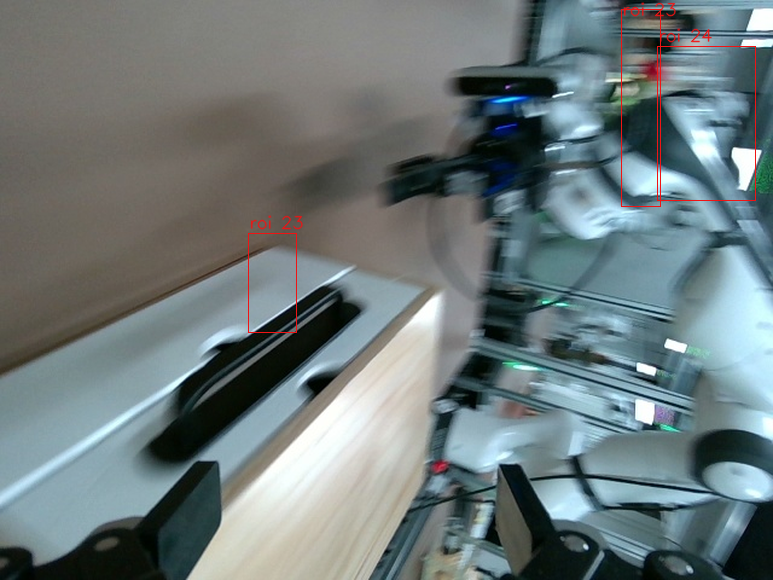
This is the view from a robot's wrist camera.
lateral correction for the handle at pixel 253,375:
left
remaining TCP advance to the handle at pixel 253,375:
141 millimetres
